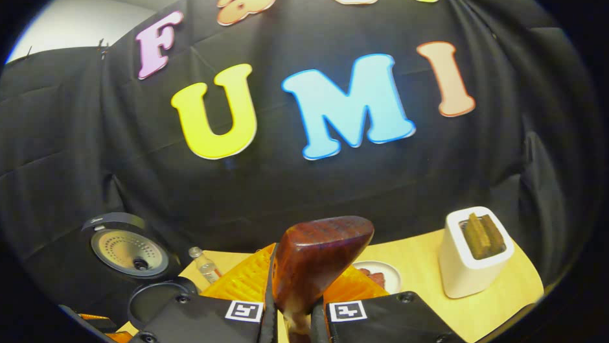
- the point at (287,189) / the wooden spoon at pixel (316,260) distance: 0.62 meters
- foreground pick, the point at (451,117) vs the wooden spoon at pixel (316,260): the wooden spoon at pixel (316,260)
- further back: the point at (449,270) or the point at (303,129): the point at (303,129)
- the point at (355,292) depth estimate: 0.08 meters
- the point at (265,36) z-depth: 0.56 meters
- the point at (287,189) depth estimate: 0.67 meters
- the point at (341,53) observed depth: 0.55 meters
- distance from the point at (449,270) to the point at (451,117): 0.54 meters
